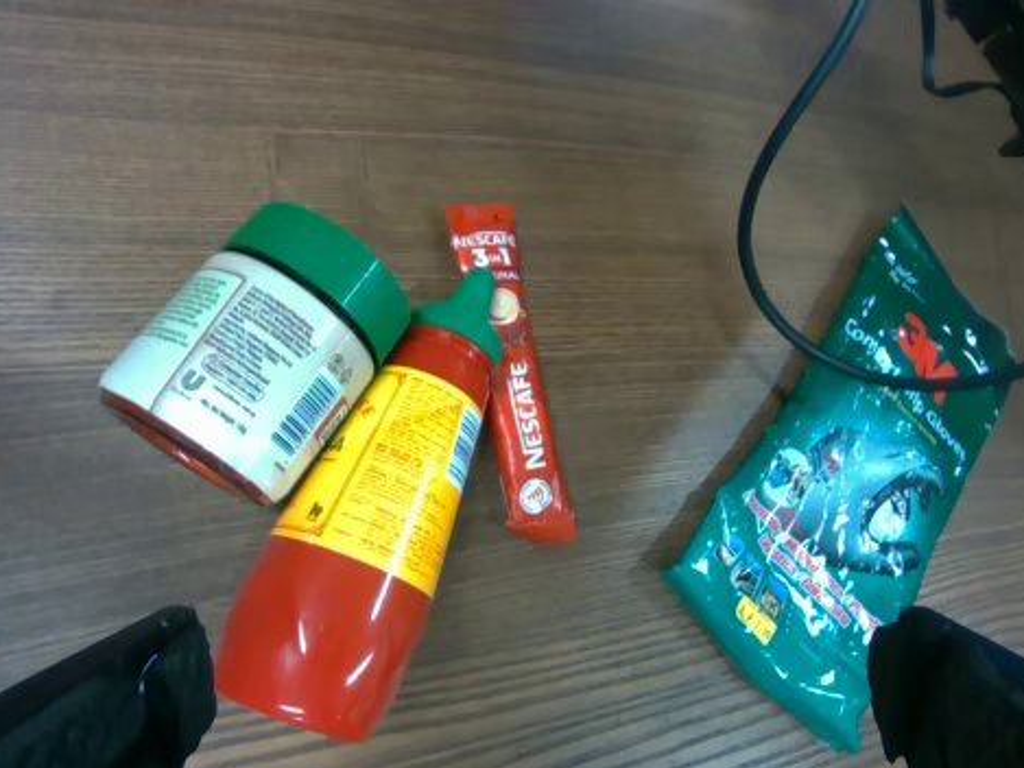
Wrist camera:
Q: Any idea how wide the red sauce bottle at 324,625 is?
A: 5 centimeters
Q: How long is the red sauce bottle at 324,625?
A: 18 centimeters
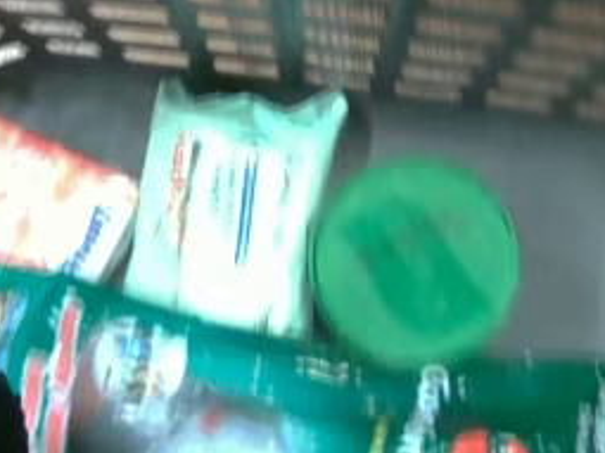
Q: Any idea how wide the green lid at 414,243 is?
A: 6 centimeters
